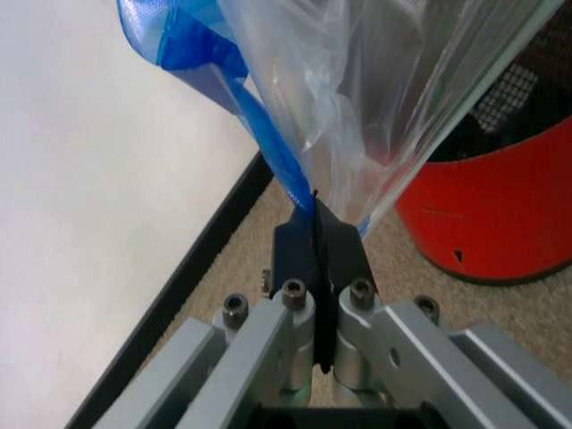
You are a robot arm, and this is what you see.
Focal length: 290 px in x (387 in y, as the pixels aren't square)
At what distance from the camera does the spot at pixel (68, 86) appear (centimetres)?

It's 36 cm away.

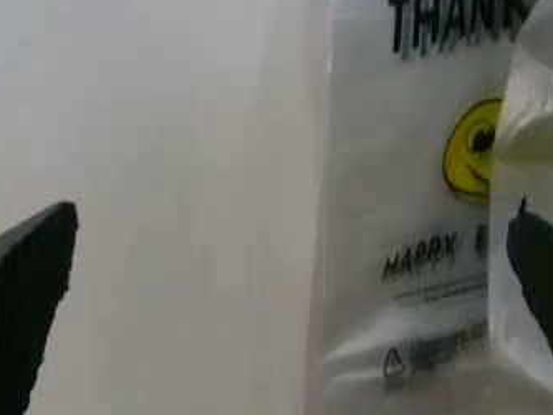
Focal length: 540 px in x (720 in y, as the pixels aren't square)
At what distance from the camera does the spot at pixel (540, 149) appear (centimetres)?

It's 41 cm away.

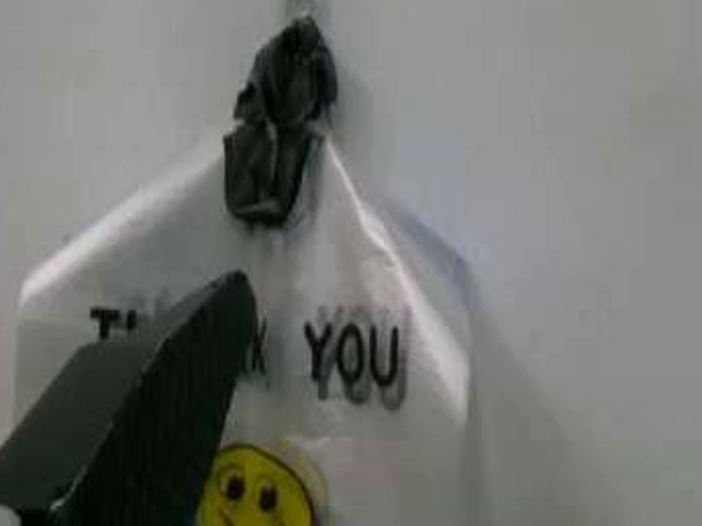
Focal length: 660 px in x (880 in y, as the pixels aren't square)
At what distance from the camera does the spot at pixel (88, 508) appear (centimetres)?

It's 8 cm away.

